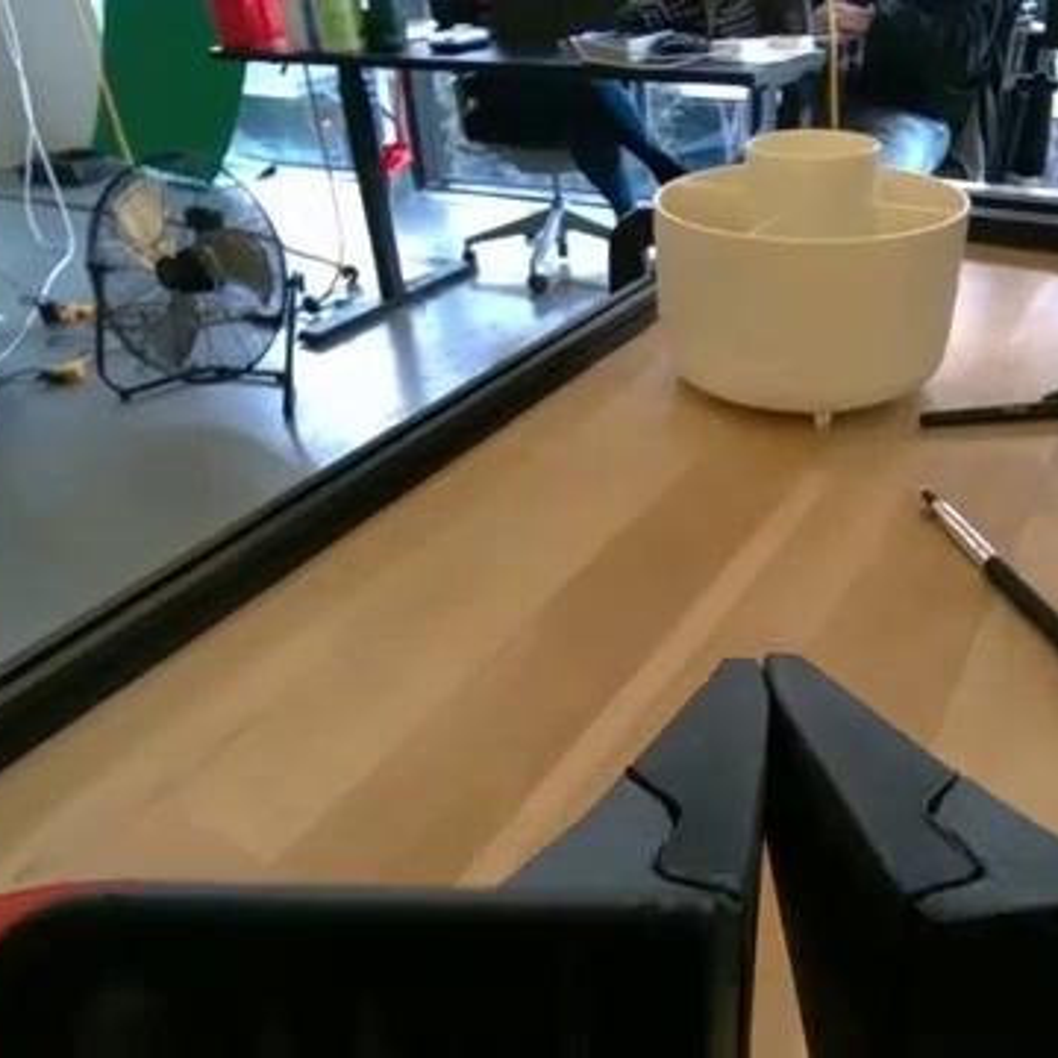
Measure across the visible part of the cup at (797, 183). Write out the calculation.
Real size ≈ 6.0 cm
Endpoints: (745, 183), (874, 183)
Size in the image = 874 − 745 = 129 px
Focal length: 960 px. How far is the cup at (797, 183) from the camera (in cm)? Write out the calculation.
Distance from the camera = focal length × real size ÷ size in the image = 960 × 6.0 ÷ 129 = 44.7 cm
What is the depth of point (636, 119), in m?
2.715
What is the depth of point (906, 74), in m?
2.326
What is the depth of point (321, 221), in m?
3.480
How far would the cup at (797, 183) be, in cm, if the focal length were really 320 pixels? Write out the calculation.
Distance from the camera = focal length × real size ÷ size in the image = 320 × 6.0 ÷ 129 = 14.9 cm
